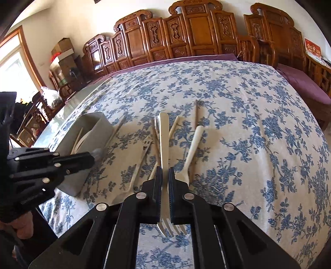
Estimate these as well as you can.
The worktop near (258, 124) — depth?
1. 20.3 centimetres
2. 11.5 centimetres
1
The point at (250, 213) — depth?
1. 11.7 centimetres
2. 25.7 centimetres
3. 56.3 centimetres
1
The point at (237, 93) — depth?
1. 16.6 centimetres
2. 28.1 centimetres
2
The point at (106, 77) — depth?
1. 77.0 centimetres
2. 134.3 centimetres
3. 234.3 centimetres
2
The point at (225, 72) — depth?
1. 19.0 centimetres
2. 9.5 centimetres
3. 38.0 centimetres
3
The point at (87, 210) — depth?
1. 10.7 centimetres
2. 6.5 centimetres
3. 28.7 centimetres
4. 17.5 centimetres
4
